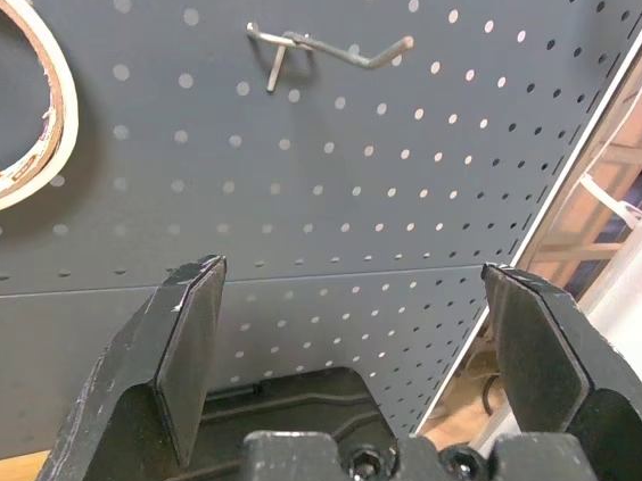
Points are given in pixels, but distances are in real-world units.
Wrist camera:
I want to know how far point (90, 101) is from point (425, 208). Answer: 0.202 m
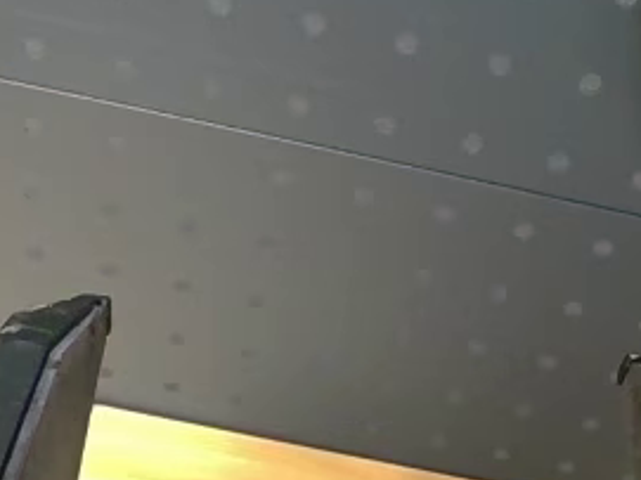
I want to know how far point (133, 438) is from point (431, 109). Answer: 0.160 m
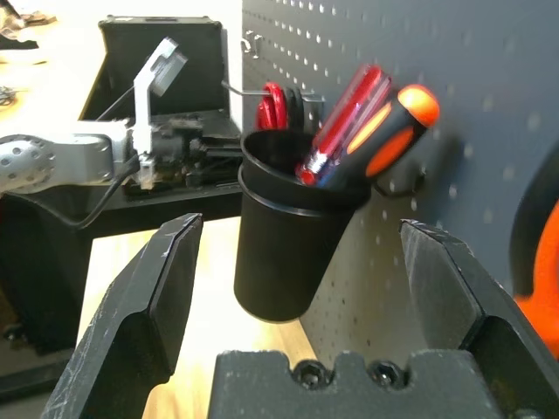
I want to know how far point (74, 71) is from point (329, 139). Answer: 1.125 m
